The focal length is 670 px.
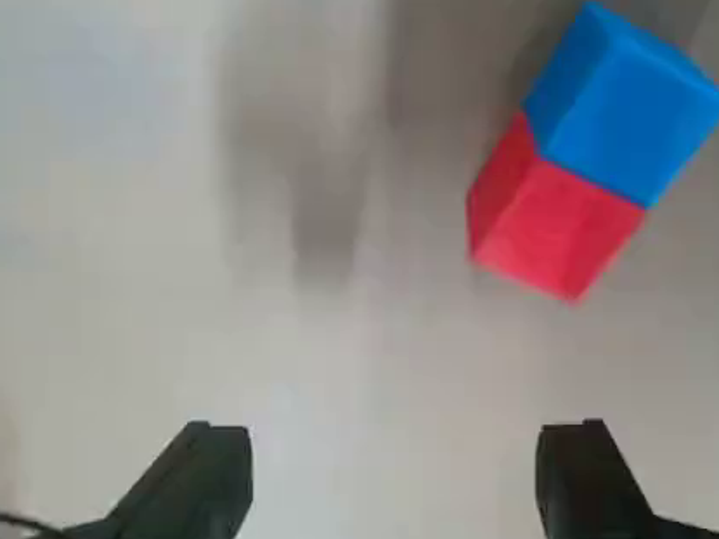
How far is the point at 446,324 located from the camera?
0.769ft

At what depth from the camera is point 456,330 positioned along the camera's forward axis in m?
0.235

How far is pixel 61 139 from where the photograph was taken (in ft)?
0.682

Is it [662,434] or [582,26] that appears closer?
[582,26]

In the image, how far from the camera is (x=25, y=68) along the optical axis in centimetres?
19.7

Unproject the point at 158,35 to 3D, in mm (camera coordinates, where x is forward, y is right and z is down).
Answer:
(187, -55, -64)

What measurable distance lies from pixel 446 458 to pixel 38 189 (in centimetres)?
17.5

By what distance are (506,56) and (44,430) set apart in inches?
8.81

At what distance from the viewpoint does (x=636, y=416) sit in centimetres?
25.1

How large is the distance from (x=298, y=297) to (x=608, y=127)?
0.122m

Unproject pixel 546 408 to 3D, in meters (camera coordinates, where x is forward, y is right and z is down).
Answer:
(0.252, 0.071, 0.053)

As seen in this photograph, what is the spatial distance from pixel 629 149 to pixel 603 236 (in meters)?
0.024

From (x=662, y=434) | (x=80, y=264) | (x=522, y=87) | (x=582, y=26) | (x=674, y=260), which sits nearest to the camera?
(x=582, y=26)

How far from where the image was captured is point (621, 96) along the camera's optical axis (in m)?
0.146

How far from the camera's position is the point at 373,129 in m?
0.197

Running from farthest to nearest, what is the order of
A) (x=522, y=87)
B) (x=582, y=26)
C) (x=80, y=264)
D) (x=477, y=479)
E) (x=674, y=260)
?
(x=477, y=479) > (x=80, y=264) > (x=674, y=260) > (x=522, y=87) > (x=582, y=26)

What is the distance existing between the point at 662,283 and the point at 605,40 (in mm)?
104

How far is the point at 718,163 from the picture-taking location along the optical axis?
19.2 centimetres

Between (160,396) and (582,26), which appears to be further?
(160,396)

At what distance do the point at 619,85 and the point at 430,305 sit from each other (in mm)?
107

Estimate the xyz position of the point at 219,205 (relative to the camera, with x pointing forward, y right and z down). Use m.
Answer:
(0.215, -0.043, -0.020)

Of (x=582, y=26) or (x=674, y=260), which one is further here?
(x=674, y=260)

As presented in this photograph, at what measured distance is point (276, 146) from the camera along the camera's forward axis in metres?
0.203
